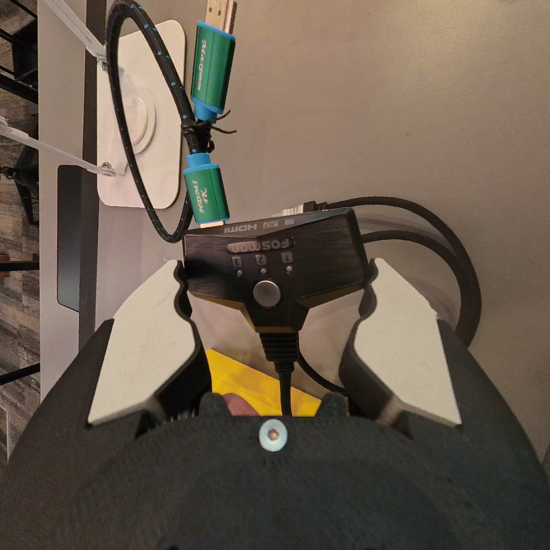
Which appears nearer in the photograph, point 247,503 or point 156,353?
point 247,503

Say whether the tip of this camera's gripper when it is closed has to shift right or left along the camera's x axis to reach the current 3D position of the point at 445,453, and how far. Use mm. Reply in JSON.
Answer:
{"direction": "right", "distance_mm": 36}

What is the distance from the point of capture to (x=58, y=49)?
38.1cm

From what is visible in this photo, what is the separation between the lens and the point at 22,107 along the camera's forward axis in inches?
66.68

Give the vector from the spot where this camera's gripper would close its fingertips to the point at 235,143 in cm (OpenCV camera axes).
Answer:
(-4.6, -14.3, 12.6)

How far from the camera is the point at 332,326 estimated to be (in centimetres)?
24.3

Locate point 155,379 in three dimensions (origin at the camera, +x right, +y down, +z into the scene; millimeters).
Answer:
(-33, 29, 64)

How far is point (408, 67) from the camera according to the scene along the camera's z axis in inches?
7.78

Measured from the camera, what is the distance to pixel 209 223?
11.8cm

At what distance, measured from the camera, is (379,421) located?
0.06 metres

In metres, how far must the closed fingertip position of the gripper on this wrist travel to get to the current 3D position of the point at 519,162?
0.20

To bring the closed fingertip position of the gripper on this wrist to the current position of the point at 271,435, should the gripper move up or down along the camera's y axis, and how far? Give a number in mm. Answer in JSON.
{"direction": "down", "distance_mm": 46}

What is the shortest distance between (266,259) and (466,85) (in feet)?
0.73

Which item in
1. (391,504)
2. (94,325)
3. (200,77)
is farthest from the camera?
(94,325)

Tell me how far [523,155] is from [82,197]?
557 millimetres

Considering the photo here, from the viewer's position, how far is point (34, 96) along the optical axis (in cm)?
138.3

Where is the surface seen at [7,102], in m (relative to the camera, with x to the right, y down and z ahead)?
(-2.061, -1.323, 1.775)

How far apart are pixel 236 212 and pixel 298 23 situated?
0.640 feet

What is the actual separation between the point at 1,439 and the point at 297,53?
3930mm

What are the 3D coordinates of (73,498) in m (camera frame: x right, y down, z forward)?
(-0.038, 0.042, 0.043)

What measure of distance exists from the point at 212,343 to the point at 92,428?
0.860 ft

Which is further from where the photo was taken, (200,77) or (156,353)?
(200,77)

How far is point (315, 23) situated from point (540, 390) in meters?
0.38

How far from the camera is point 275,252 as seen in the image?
4.44 inches

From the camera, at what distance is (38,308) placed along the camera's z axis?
1.83m

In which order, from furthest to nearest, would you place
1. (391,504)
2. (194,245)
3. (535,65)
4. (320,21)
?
1. (320,21)
2. (535,65)
3. (194,245)
4. (391,504)
